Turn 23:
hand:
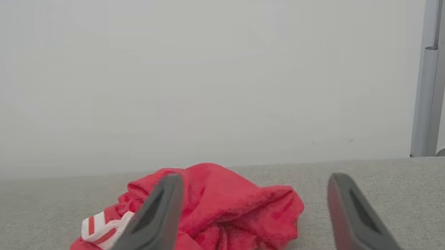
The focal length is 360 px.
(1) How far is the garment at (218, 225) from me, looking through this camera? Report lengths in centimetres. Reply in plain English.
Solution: Close to 27.0 cm.
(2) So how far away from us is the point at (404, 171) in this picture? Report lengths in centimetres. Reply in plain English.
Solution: Estimated at 40.1 cm.
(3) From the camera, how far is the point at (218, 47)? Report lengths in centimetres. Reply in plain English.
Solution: About 56.9 cm.
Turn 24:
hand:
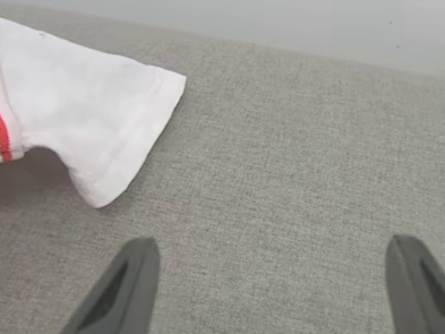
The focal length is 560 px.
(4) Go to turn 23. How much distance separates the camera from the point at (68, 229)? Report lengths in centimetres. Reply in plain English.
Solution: The depth is 37.6 cm.
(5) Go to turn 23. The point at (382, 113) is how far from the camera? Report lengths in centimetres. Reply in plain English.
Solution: 58.6 cm from the camera.
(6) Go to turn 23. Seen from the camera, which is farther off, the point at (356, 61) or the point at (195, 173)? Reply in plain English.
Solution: the point at (356, 61)
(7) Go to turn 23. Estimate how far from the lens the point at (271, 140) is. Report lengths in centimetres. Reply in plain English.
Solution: Around 61.8 cm.
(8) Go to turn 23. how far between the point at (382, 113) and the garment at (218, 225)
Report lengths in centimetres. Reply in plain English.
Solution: Just about 42.6 cm.
